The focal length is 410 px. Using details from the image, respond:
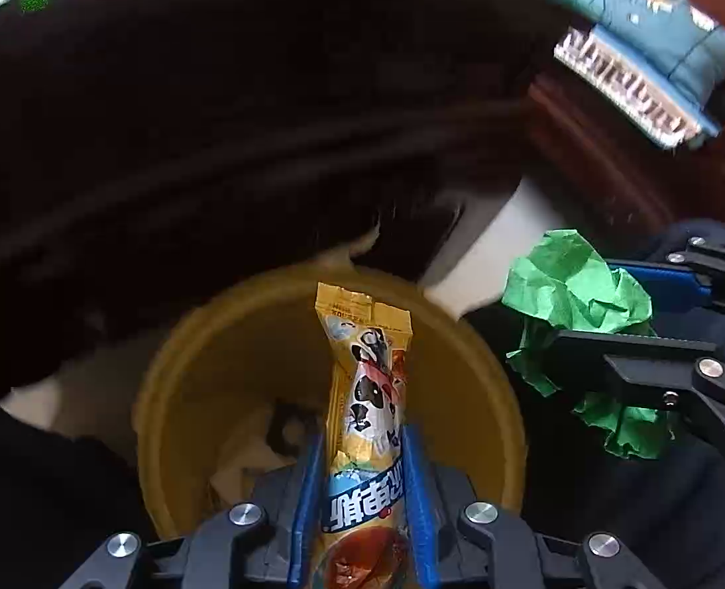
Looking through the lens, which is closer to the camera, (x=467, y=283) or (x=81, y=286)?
(x=81, y=286)

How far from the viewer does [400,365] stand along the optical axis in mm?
129

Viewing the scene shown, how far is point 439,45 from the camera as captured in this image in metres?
0.24

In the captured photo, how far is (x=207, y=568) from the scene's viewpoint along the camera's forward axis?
0.06m

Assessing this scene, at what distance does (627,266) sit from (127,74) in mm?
223

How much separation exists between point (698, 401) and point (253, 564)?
0.11 metres

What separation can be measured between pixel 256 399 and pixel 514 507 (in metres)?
0.33

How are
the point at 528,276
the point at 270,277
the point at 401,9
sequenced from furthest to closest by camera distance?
the point at 270,277
the point at 401,9
the point at 528,276

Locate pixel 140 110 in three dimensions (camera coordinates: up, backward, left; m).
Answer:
(0.093, -0.164, 0.108)

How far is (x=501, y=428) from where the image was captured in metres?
0.30

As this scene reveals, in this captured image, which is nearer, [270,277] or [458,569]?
[458,569]

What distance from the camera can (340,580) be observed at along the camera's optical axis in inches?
3.28

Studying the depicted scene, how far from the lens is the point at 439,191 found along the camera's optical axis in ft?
1.25

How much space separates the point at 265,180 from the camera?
0.25m

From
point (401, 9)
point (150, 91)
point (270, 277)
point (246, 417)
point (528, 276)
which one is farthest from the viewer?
point (246, 417)

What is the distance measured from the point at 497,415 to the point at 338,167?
8.89 inches

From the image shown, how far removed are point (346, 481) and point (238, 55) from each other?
196 millimetres

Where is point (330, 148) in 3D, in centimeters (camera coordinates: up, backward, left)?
(10.0, -26.6, 2.2)

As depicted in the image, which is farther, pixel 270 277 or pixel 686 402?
pixel 270 277

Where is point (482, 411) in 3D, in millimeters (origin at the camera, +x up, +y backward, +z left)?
(-97, -321, -101)

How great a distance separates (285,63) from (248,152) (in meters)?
0.06

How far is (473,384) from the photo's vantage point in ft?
1.09

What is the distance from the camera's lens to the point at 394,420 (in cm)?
11.1
